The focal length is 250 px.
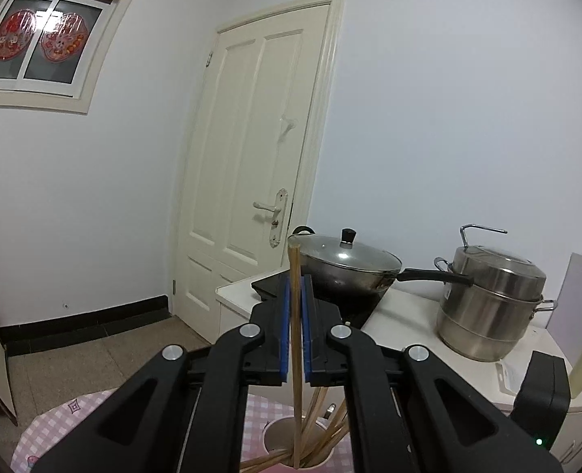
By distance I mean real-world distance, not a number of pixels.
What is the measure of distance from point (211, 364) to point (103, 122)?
57.81 inches

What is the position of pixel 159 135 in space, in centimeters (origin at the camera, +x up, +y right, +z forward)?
(59.1, -79.6, 126.7)

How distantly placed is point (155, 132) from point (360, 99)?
115.7 centimetres

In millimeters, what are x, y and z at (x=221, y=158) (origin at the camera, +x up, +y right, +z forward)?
(397, -361, 1220)

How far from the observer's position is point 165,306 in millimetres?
1612

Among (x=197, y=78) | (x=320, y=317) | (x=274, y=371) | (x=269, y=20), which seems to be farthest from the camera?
(x=197, y=78)

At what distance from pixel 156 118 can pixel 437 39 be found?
58.83 inches

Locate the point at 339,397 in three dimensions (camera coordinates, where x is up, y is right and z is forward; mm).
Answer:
(-327, 94, 425)

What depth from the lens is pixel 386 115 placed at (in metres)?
0.772

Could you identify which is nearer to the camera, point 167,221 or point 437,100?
point 437,100

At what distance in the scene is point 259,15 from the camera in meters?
1.006

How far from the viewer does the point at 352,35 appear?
0.781 meters

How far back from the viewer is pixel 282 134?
39.72 inches

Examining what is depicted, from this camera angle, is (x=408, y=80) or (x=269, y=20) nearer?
(x=408, y=80)

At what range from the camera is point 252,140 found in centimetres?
110.0

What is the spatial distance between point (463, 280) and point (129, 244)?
1.598m

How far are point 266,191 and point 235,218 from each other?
0.226 metres

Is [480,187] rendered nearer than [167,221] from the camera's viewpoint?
Yes

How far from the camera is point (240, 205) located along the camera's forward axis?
45.97 inches

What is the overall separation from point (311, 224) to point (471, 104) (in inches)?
30.00

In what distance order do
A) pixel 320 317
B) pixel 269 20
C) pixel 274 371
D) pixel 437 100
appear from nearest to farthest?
1. pixel 274 371
2. pixel 320 317
3. pixel 437 100
4. pixel 269 20

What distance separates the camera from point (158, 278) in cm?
153.7

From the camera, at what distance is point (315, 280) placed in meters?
0.581
